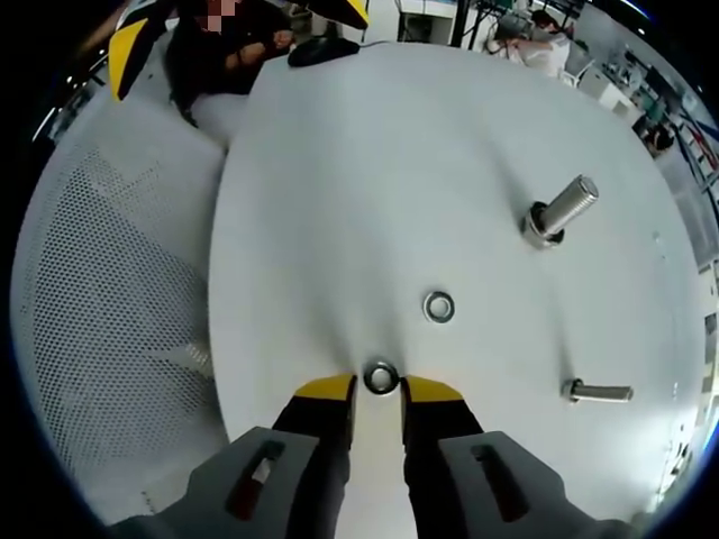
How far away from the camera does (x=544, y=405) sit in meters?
0.11

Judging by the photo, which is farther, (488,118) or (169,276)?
(488,118)

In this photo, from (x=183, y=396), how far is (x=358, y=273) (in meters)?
0.15

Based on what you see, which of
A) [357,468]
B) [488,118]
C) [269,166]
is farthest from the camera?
[488,118]

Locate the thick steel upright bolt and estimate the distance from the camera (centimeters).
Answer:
(558,212), 11.4 centimeters

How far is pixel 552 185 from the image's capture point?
0.548 feet

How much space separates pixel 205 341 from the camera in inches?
5.14

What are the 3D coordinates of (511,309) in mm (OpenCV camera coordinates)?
(92, 23, 133)

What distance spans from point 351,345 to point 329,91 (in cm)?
25.9

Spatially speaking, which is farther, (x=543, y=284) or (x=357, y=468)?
(x=543, y=284)

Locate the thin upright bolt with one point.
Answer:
[595,391]

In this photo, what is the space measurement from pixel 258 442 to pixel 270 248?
0.12 m

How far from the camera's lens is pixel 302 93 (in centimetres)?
20.8

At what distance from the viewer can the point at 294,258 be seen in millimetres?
145

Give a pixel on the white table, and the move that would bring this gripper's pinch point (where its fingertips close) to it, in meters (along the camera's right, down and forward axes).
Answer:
(371,168), offset (-0.002, -0.141, 0.041)

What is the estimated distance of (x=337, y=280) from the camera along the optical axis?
14.0cm

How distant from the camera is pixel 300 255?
0.477ft

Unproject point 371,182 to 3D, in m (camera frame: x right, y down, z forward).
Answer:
(0.002, -0.066, 0.162)

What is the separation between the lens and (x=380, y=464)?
10.5 centimetres

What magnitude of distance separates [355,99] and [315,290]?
202mm
